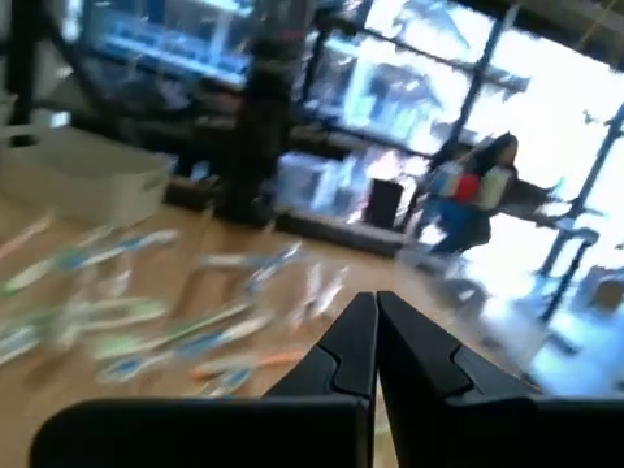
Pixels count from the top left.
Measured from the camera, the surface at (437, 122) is 372.9 centimeters away.
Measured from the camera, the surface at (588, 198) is 394.3 centimeters away.
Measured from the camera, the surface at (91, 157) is 67.1 centimeters away.
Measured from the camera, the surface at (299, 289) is 56.5 centimeters away.
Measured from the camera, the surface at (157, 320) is 41.0 centimeters away.
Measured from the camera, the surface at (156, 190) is 63.5 centimeters away.
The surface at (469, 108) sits 367.1 centimeters from the camera.
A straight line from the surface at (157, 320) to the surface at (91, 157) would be 38.1 centimeters long.
